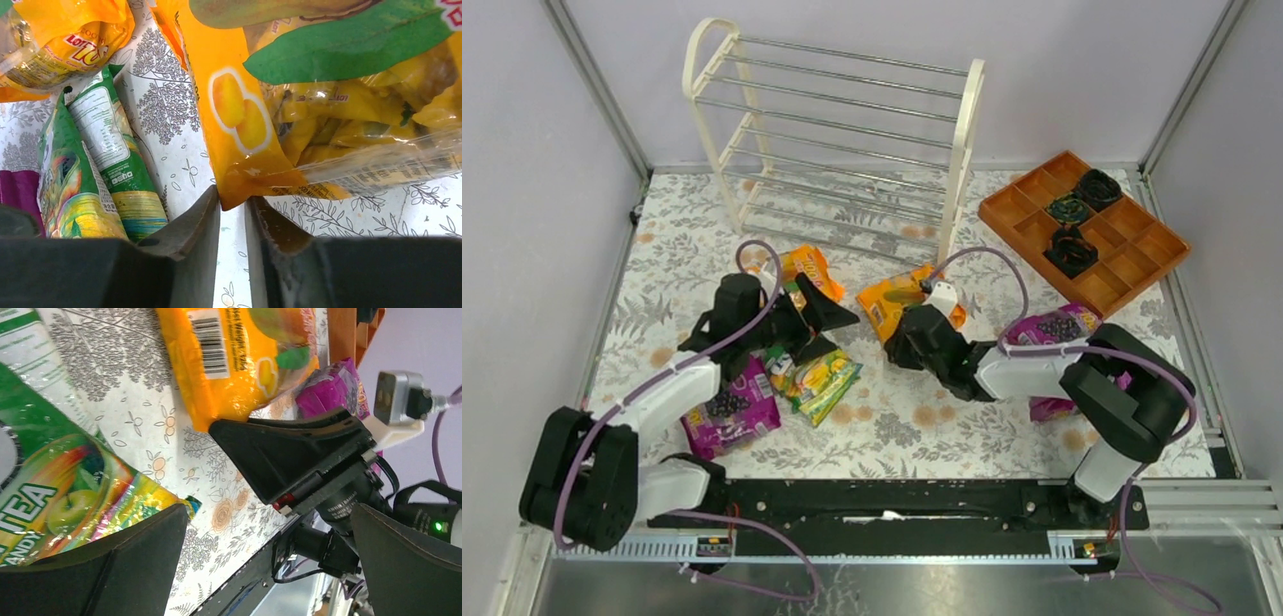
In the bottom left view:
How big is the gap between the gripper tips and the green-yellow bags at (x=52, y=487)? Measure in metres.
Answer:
0.098 metres.
